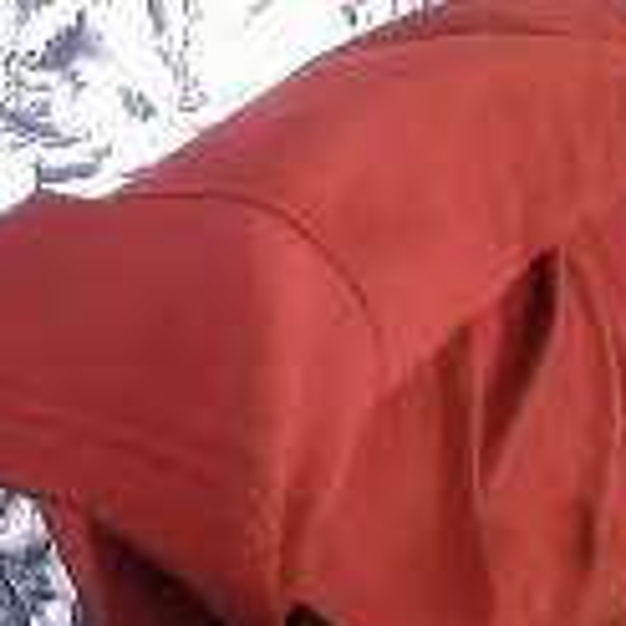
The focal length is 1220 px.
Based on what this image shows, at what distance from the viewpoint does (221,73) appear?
0.415 meters

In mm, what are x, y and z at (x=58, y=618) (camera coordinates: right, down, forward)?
(-80, 96, 376)

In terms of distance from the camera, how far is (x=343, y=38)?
1.502 feet

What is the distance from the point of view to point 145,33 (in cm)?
39.0

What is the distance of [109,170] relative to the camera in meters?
0.382

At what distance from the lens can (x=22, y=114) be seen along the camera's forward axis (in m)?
0.357

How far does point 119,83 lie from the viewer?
1.257 ft

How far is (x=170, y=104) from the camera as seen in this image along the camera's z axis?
399 millimetres

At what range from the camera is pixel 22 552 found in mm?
364

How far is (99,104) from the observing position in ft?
1.240
